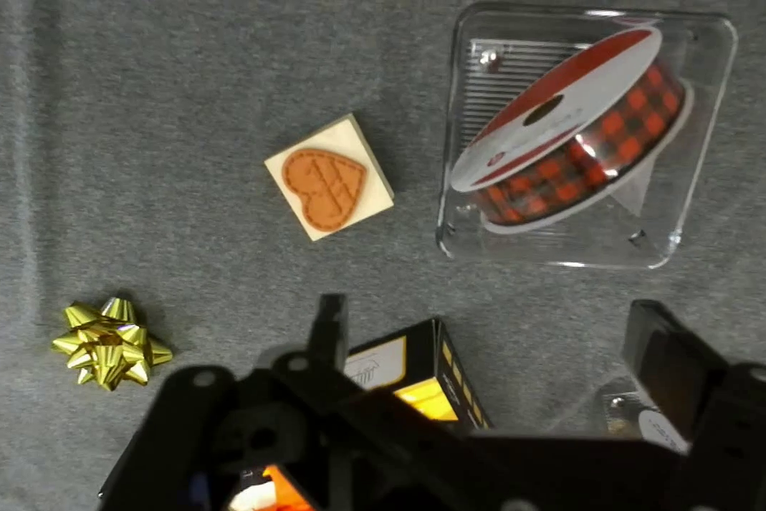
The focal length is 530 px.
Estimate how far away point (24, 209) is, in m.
0.311
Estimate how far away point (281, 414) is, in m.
0.110
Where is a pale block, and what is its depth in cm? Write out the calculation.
Pixel: (371, 193)
Endpoints: (307, 137), (353, 224)
Apparent size = sqrt((353 - 307)^2 + (224 - 137)^2) = 98 px
Real size ≈ 5.1 cm
Depth = focal length * real size / apparent size = 530 * 5.1 / 98 = 27.6 cm
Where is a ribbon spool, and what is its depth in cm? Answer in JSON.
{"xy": [559, 129], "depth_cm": 18.7}
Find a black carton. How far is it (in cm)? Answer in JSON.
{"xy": [423, 365], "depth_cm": 28.9}
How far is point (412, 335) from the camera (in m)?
0.326
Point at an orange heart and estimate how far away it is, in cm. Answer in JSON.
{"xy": [323, 185], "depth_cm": 27.3}
